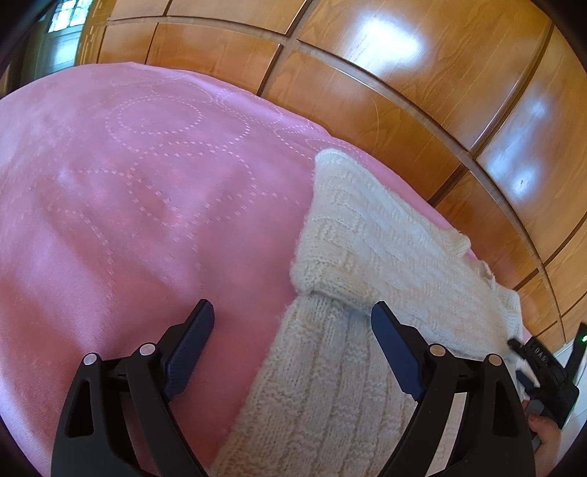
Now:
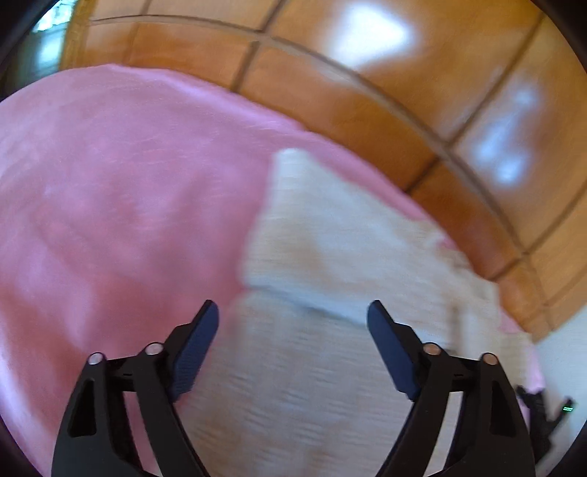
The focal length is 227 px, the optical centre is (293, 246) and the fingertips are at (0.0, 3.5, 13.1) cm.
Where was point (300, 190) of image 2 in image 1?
[345, 191]
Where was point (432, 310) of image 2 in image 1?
[469, 319]
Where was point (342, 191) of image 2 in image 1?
[383, 195]
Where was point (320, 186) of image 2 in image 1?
[361, 188]
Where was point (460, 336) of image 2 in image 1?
[493, 344]
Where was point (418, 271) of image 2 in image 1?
[454, 279]
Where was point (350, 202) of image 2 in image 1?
[389, 207]
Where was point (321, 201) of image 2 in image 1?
[365, 203]
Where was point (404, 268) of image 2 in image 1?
[442, 276]
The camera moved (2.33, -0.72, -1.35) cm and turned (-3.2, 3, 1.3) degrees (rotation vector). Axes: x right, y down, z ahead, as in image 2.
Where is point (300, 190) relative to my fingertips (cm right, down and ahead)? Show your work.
Same point in image 1: (345, 191)
Lens distortion: small
With the camera's turn undone = (345, 191) rotated by (3.2, -3, -1.3) degrees = (332, 177)
Disparity in x = 332 - 300 = 32 px
Pixels from centre = 332 - 293 = 39 px
Depth = (focal length * move right - pixels from centre * move ahead) / disparity = (227 * 2.33 - 39 * (-1.35)) / 32 = (528.91 - (-52.65)) / 32 = 581.56 / 32 = 18.2 cm
Right of the camera = (x - centre x) * depth / focal length = (300 - 293) * 18.2 / 227 = 0.6 cm
Down from the camera = (y - centre y) * depth / focal length = (190 - 246) * 18.2 / 227 = -4.5 cm
From the fingertips = (right, down, depth) - fingertips = (0.6, -4.5, 18.2) - (0.0, 3.5, 13.1) = (0.6, -8.0, 5.1) cm
Between the fingers? no
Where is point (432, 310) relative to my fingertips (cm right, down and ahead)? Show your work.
Same point in image 1: (469, 319)
Lens distortion: too large to triangulate
Depth: about 19.2 cm
Right of the camera: about 14.1 cm
Down from the camera: about 6.5 cm
From the fingertips = (right, down, depth) - fingertips = (14.1, 6.5, 19.2) - (0.0, 3.5, 13.1) = (14.1, 3.0, 6.1) cm
Between the fingers? no
